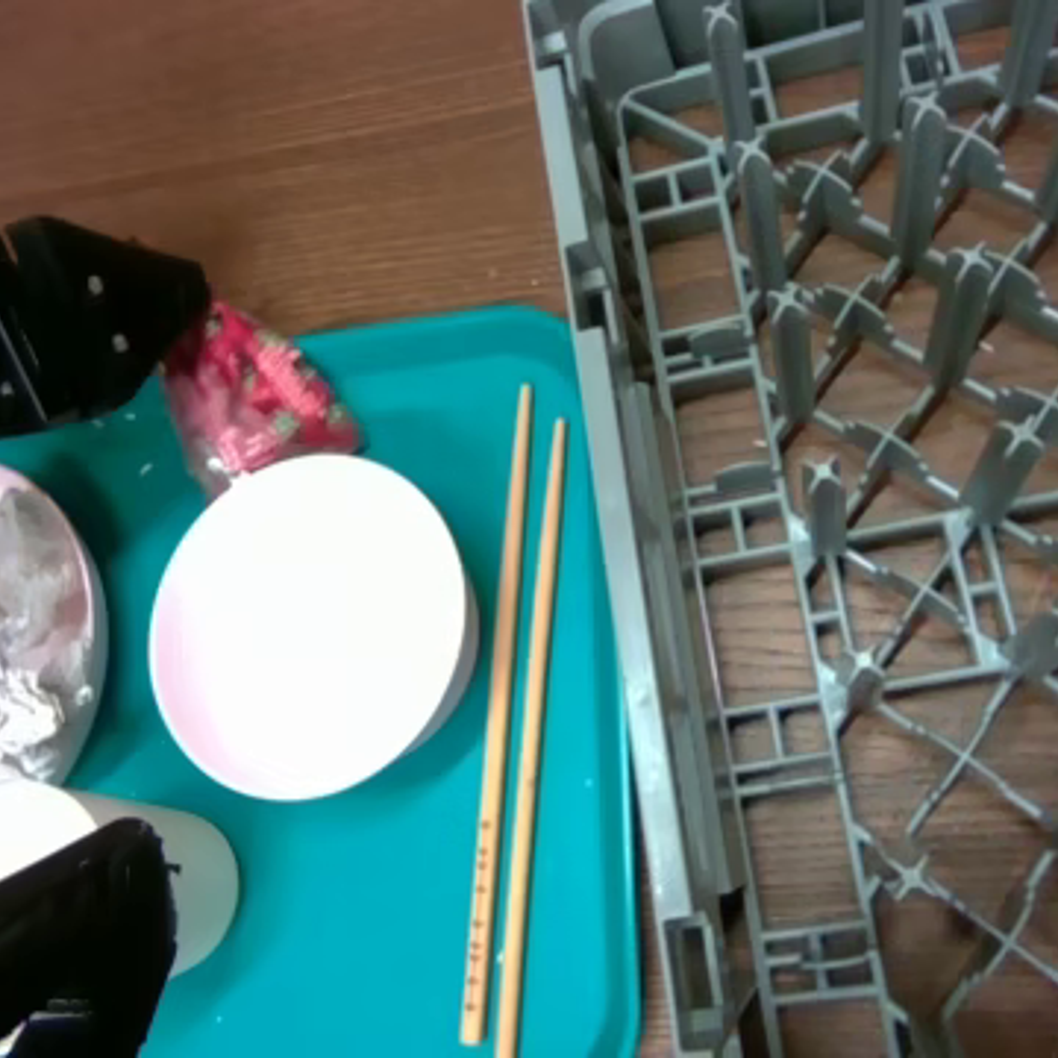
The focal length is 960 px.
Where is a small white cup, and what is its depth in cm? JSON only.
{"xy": [13, 824], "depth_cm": 29.4}
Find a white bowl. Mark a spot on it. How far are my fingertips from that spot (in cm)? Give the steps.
Where the fingertips would meet: pixel (618, 875), depth ≈ 9.5 cm
White bowl: pixel (312, 612), depth ≈ 37.0 cm
Ahead = object depth − fingertip depth = 37.0 − 9.5 = 27.5 cm
Right of the fingertips ≈ -11.9 cm
Down from the fingertips ≈ -0.1 cm
Distance = √(ahead² + right² + down²) = √(27.5² + (-11.9)² + (-0.1)²) = 30.0 cm
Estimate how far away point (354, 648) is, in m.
0.365
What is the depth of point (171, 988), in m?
0.355
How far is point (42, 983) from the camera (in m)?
0.075
